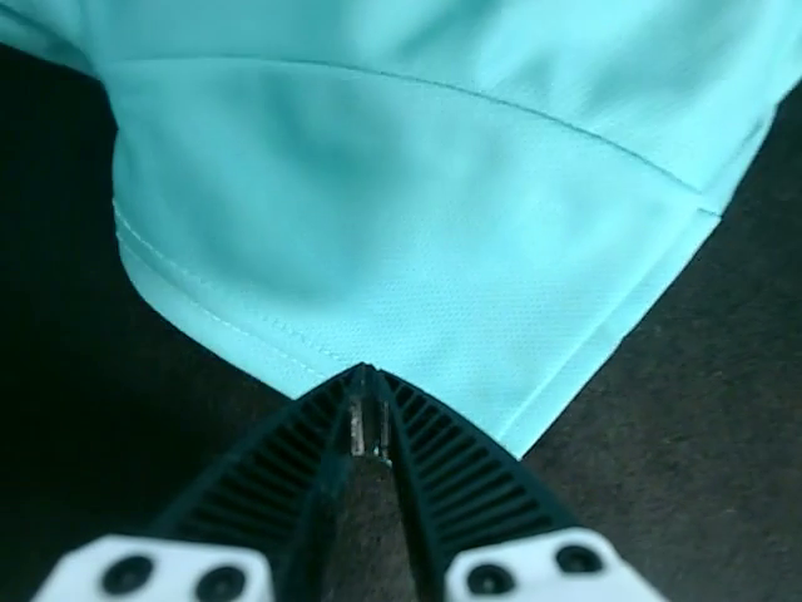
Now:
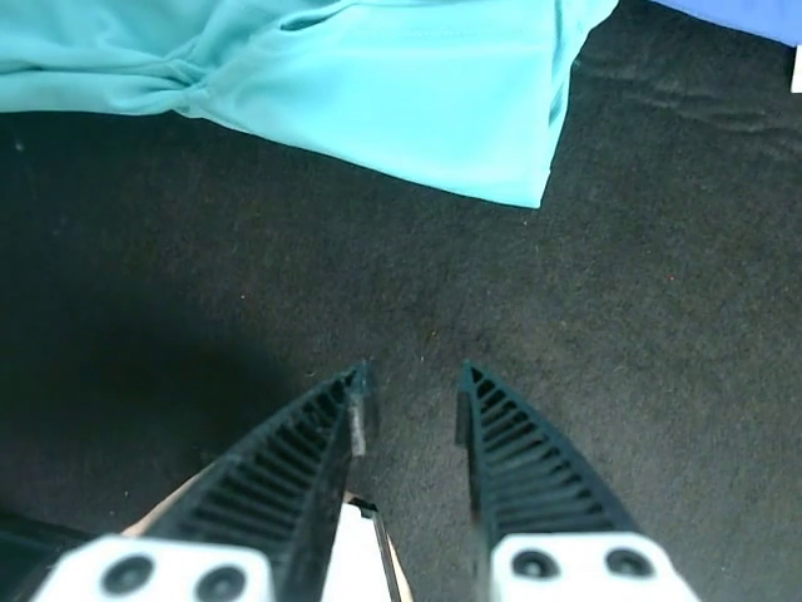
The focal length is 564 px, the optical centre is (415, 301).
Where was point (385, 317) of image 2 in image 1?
hidden
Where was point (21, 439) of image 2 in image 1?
out of view
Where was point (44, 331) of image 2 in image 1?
out of view
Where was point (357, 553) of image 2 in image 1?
out of view
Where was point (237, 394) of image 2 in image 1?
[164, 476]
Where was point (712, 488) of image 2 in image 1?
out of view
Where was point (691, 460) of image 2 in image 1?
out of view
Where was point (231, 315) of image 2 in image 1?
[170, 361]
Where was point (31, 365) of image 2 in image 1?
out of view
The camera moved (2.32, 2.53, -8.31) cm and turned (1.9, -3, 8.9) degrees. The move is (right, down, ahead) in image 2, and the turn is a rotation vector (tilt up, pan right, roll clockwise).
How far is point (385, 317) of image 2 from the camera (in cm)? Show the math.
In image 1: hidden, so can't triangulate
Estimated depth ≈ 24.8 cm
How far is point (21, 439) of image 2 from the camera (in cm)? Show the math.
In image 1: out of view, so can't triangulate
Estimated depth ≈ 24.6 cm
